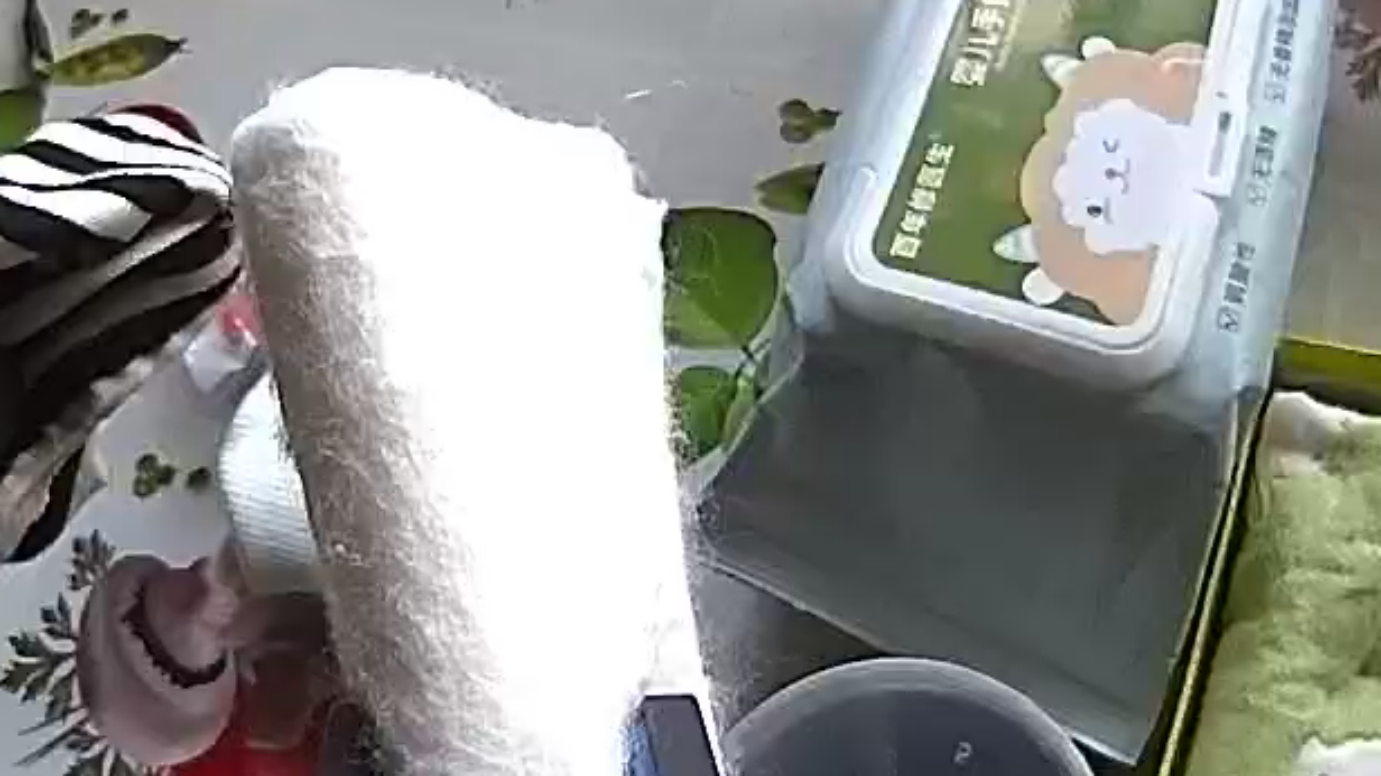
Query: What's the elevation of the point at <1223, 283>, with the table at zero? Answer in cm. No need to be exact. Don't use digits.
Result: Six centimetres
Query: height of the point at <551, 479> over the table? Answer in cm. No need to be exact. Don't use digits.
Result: Eighteen centimetres
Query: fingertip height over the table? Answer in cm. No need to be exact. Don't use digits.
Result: Fifteen centimetres
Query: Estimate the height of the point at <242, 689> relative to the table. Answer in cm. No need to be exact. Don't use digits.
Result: Zero centimetres
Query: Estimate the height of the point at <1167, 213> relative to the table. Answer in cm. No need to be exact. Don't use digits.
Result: Seven centimetres
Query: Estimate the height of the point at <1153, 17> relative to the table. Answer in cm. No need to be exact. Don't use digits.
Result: Seven centimetres
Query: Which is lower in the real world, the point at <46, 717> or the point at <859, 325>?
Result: The point at <46, 717>
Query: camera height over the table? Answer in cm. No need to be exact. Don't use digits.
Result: Twenty-eight centimetres
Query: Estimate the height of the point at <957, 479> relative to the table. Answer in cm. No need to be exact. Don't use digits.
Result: Five centimetres
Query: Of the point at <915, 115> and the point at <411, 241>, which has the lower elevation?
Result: The point at <915, 115>
